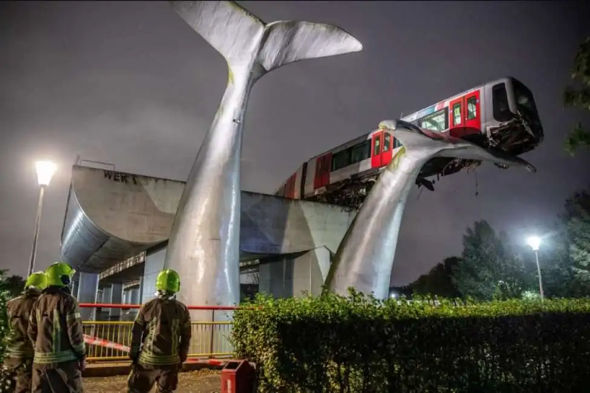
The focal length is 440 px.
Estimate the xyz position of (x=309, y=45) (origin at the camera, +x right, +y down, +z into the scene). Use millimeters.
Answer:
(416, -4414, 12922)

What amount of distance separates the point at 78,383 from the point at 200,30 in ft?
32.3

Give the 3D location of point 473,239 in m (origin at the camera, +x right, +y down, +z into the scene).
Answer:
(16.70, 3.98, 41.28)

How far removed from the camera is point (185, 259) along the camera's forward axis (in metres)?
12.3

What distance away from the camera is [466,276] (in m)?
40.2

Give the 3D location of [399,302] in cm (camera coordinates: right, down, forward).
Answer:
(165, 168, 699)

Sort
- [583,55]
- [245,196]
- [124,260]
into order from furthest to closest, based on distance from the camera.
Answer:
[124,260]
[245,196]
[583,55]

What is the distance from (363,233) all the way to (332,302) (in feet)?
26.7

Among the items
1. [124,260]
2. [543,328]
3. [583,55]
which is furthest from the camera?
[124,260]

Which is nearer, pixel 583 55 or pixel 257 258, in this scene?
pixel 583 55

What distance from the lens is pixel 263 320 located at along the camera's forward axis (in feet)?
17.0

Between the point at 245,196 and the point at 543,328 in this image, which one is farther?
the point at 245,196

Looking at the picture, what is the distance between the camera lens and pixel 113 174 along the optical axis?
17078 mm

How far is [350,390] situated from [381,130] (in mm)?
14614

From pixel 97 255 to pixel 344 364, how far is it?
20715 mm

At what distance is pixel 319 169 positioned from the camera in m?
23.1

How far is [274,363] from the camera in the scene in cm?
488

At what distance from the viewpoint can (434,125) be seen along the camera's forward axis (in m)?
16.8

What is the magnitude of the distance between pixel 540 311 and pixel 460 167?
37.4ft

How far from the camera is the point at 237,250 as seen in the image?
13141 mm

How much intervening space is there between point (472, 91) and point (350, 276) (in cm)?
783

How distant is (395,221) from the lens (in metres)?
13.9

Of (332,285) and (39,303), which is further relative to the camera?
(332,285)
